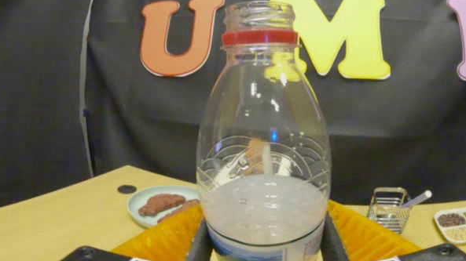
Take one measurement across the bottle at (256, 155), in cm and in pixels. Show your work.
True size ≈ 5.6 cm
Edge pixels: (196, 155), (329, 155)
Size in the image = 329 - 196 = 133 px
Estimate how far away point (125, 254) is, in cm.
7.6
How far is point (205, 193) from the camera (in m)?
0.10
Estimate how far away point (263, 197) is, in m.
0.09
